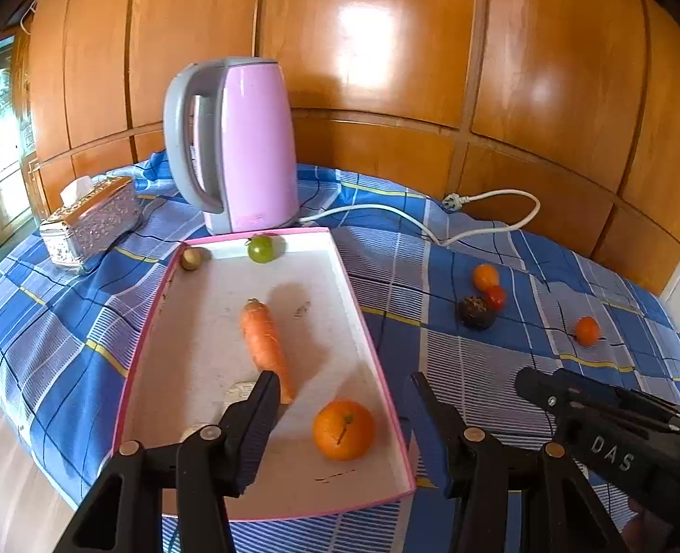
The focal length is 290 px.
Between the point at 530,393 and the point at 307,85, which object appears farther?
the point at 307,85

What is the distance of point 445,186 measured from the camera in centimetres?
49.2

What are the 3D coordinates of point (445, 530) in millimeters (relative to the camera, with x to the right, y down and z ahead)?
(68, 159, 119)

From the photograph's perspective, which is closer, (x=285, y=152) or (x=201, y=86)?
(x=201, y=86)

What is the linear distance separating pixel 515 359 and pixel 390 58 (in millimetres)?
481

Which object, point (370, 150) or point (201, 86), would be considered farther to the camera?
point (370, 150)

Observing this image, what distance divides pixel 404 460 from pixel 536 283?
0.34 meters

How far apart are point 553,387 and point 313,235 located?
29.0 cm

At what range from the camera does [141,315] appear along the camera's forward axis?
9.92 inches

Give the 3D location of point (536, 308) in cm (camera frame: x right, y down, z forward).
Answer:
(26.1, 3.7, 31.7)

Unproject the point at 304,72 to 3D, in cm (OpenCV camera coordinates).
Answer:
(-6.2, -36.7, 41.9)

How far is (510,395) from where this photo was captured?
0.689ft

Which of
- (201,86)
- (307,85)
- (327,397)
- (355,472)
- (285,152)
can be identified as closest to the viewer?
(355,472)

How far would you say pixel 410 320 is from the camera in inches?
10.86

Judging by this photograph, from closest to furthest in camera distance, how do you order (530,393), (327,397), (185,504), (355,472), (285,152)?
(185,504) < (530,393) < (355,472) < (327,397) < (285,152)

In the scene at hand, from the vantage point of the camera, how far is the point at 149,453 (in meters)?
0.06

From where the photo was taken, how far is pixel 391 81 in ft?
1.32

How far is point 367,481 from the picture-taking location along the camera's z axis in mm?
148

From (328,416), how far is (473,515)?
0.12 metres

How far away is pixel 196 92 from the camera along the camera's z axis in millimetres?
226

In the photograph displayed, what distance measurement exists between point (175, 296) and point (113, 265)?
171 mm

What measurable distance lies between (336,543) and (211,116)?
1.294 feet

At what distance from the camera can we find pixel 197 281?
29.5 centimetres
